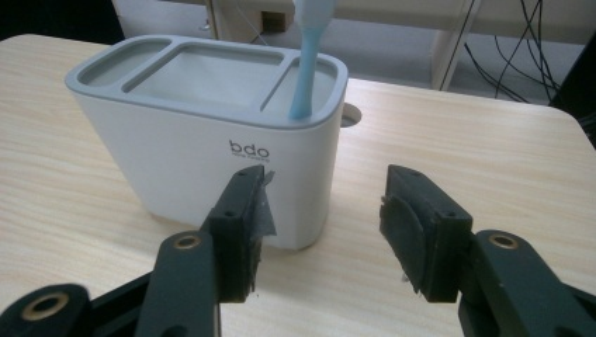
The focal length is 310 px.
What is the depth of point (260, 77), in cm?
20.8
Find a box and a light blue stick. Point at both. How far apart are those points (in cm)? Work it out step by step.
Box: at (211, 131), depth ≈ 14.8 cm
Light blue stick: at (301, 110), depth ≈ 13.7 cm
Gap in the image plane ≈ 4.4 cm
Depth gap = 14.8 − 13.7 = 1.1 cm
Distance = √(gap in the image plane² + depth gap²) = √(4.4² + 1.1²) = 4.5 cm
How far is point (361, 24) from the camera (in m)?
2.359
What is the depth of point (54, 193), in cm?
25.8
